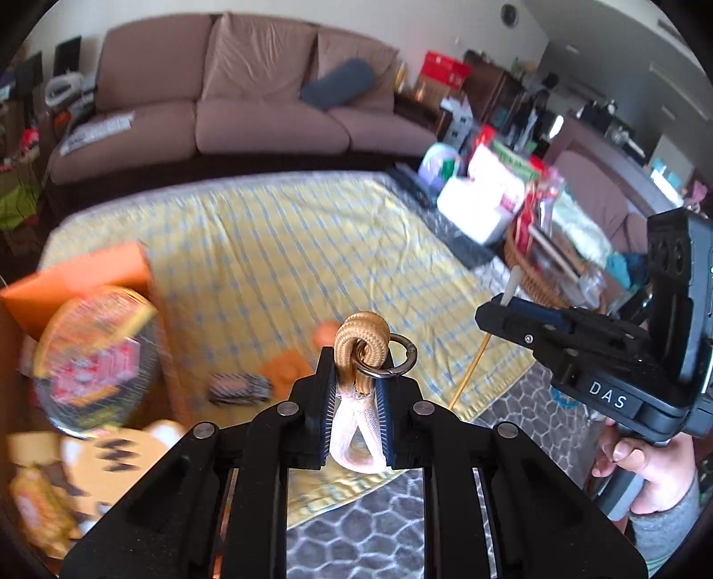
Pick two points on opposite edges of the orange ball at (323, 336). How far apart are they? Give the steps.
True size ≈ 3.3 cm
Endpoints: (319, 349), (329, 321)
Apparent size = sqrt((329 - 319)^2 + (349 - 321)^2) = 30 px
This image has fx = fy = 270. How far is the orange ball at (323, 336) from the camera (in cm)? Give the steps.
Distance = focal length * true size / apparent size = 270 * 3.3 / 30 = 29.7 cm
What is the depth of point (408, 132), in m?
1.255
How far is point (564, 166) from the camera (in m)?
1.260
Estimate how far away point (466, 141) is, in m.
1.912
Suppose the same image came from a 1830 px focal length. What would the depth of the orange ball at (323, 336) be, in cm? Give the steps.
Distance = focal length * true size / apparent size = 1830 * 3.3 / 30 = 201.3 cm
